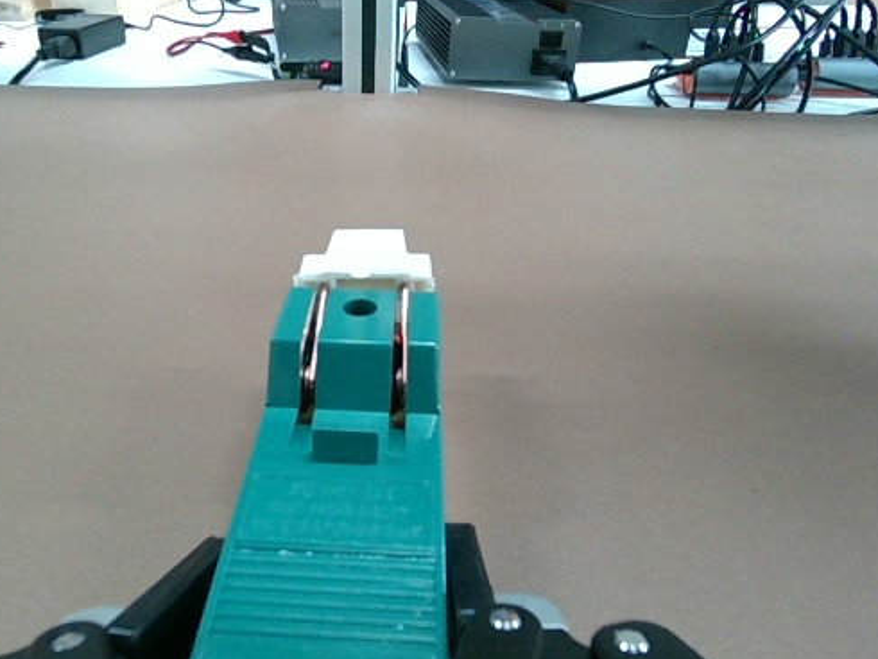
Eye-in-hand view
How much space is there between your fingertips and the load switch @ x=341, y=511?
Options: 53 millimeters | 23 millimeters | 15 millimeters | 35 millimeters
35 millimeters
